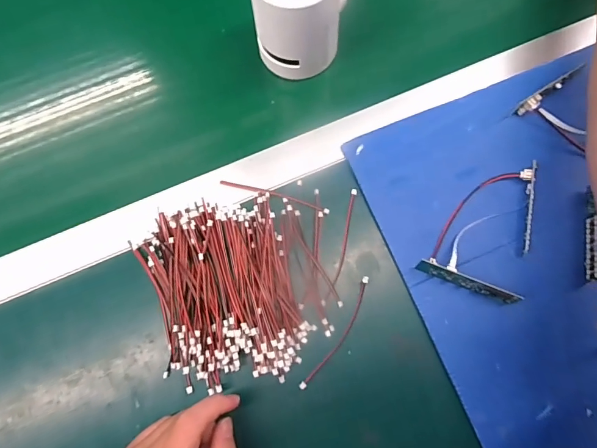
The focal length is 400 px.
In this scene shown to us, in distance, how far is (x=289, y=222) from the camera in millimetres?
359

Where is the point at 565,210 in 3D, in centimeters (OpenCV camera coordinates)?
(23.0, -1.1, 34.1)

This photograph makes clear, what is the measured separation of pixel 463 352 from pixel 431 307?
0.141 ft

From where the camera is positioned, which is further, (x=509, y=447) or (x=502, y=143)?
(x=502, y=143)

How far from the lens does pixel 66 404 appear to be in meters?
0.33

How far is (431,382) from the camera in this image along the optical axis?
1.071ft

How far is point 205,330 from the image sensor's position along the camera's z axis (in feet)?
1.03

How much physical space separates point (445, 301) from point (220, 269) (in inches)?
7.51

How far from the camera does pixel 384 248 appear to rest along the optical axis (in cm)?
35.2

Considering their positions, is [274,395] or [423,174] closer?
[274,395]

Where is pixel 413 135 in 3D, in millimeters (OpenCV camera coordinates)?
(110, -85, 378)

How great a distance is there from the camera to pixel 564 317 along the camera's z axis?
0.33m

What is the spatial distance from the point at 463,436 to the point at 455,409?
2.0cm

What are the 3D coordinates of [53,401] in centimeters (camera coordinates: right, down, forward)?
(-20.2, 14.6, 32.6)

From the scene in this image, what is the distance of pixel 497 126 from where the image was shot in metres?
0.37

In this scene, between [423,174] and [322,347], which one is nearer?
[322,347]

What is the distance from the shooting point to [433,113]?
38.5cm

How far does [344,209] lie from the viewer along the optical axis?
0.36 metres

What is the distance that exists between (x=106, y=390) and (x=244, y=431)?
12.1cm

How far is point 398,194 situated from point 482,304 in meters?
0.12

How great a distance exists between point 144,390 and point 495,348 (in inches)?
11.58
